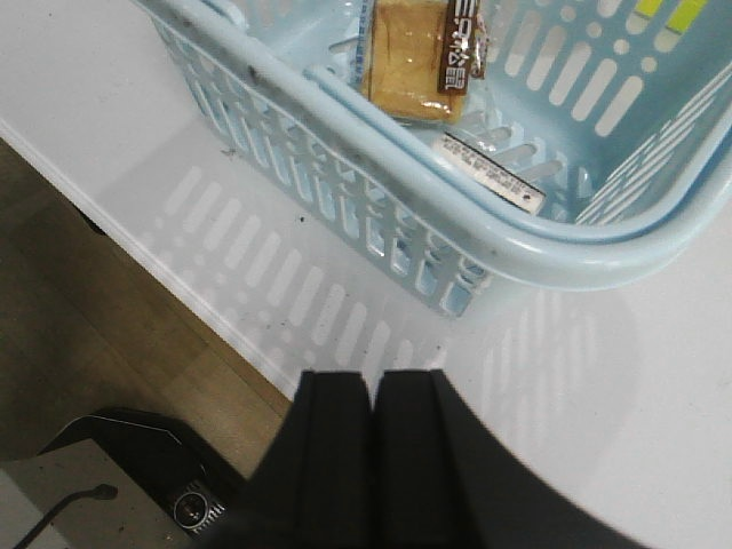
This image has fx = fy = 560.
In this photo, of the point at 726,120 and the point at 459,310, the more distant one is the point at 459,310.
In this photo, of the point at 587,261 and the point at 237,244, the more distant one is the point at 237,244.
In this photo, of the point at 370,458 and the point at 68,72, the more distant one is the point at 68,72.
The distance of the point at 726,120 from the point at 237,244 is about 281 mm.
